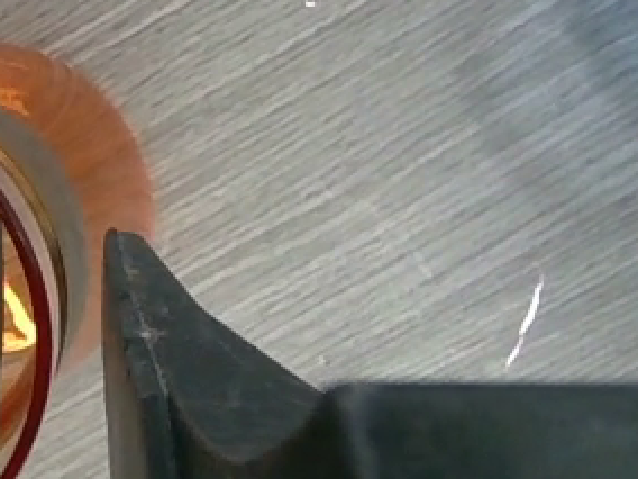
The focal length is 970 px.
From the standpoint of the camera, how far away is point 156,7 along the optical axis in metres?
0.245

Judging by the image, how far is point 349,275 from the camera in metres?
0.262

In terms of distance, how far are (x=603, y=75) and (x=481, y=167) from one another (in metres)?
0.037

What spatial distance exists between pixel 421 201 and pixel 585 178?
40 millimetres

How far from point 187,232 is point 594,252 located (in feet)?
0.332

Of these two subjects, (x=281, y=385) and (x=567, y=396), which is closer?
(x=567, y=396)

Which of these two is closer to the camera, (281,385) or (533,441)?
(533,441)

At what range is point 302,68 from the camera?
9.93 inches

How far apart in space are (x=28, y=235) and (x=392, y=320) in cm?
15.1

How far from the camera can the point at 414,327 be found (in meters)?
0.267

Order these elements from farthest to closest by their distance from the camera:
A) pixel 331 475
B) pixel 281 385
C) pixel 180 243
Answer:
pixel 180 243 → pixel 281 385 → pixel 331 475

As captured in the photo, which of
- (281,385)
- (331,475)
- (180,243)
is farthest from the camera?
(180,243)

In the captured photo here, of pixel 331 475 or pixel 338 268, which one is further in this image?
pixel 338 268

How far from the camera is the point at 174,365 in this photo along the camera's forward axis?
9.0 centimetres

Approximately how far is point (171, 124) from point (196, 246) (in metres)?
0.032

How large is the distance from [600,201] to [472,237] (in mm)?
32

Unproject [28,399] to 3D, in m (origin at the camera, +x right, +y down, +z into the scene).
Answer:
(-0.038, 0.021, 0.126)

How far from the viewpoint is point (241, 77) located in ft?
0.822

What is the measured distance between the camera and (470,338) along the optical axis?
269mm

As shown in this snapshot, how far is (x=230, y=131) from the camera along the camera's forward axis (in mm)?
252

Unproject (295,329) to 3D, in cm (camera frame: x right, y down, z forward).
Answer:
(-0.7, 2.3, 26.3)

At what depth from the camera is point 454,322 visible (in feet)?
0.878

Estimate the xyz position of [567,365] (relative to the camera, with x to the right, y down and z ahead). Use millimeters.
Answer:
(60, 31, 273)
